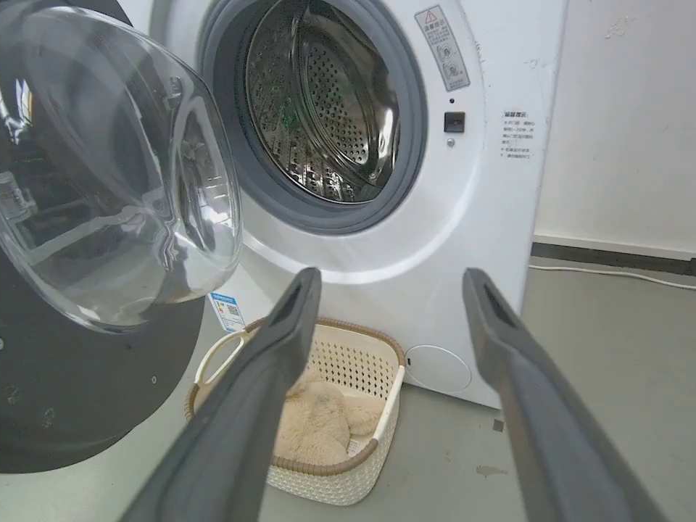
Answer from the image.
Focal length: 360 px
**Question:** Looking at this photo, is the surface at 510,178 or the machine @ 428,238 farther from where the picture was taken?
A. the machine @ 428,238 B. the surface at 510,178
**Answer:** A.

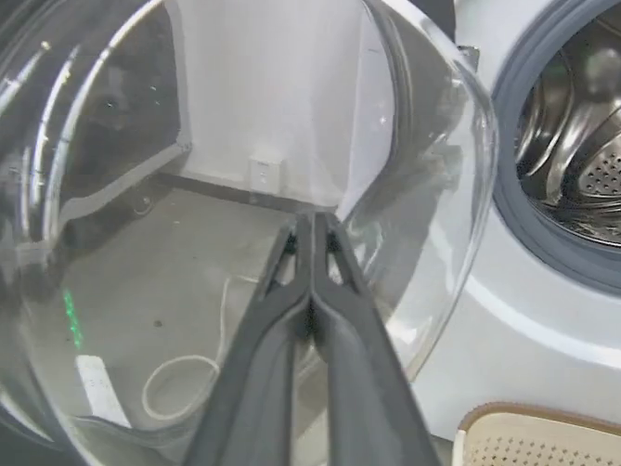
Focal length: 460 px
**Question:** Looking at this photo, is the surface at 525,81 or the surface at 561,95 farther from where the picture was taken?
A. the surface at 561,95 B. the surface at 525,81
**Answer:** A.

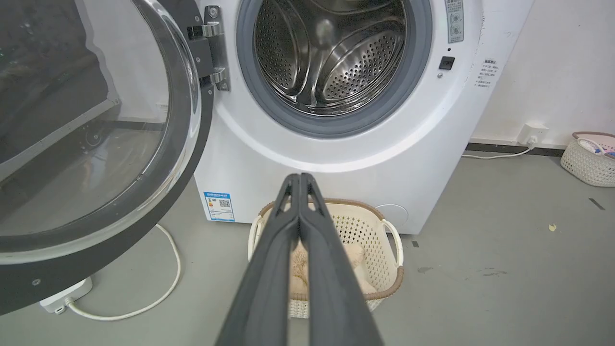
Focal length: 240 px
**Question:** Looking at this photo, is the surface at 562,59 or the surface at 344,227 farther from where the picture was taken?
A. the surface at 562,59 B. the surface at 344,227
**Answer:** A.

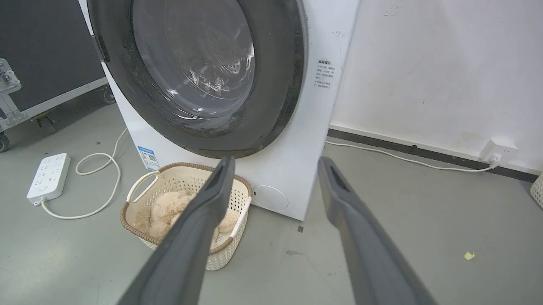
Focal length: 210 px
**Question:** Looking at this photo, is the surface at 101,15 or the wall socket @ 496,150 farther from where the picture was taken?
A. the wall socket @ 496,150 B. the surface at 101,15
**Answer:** A.

